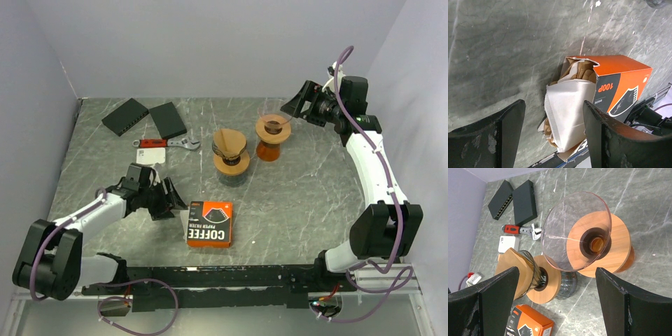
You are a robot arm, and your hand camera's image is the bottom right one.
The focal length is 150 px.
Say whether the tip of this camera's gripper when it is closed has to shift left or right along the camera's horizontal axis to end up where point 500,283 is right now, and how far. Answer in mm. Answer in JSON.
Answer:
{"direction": "left", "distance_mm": 39}

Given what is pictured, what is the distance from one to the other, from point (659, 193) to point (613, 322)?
1.202 ft

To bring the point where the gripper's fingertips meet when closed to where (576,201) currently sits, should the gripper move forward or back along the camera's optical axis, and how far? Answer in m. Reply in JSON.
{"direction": "forward", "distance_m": 0.070}

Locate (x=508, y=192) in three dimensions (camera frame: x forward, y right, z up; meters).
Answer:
(0.660, -0.224, 0.258)

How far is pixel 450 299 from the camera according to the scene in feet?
0.229

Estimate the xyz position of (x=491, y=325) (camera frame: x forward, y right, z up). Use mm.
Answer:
(94, -43, -46)

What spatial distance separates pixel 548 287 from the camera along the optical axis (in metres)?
0.363

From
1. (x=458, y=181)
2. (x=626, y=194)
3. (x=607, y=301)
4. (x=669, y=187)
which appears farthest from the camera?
(x=458, y=181)

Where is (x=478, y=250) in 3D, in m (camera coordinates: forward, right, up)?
(0.799, -0.429, 0.006)

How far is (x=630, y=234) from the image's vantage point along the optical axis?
37.1cm

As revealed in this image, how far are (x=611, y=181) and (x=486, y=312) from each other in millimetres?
444

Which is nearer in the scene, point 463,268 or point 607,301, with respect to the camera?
point 607,301

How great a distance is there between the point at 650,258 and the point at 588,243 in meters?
0.167

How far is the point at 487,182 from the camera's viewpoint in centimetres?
84.4

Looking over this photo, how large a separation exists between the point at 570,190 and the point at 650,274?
34.3cm

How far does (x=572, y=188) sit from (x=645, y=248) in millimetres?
297

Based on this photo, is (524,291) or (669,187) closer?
(524,291)

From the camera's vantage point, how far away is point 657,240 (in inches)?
13.26

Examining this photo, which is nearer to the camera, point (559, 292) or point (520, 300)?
point (559, 292)

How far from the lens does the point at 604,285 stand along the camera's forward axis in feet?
0.384

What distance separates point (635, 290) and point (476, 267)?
84.4 cm

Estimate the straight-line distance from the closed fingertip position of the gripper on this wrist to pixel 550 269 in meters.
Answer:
0.220

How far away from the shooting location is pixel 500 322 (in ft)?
0.354

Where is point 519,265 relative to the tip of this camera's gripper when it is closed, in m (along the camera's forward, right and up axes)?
(0.162, -0.080, -0.009)

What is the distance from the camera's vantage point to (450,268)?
780 millimetres

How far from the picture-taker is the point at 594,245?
0.278 meters

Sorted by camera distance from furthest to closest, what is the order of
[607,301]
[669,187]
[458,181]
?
[458,181], [669,187], [607,301]
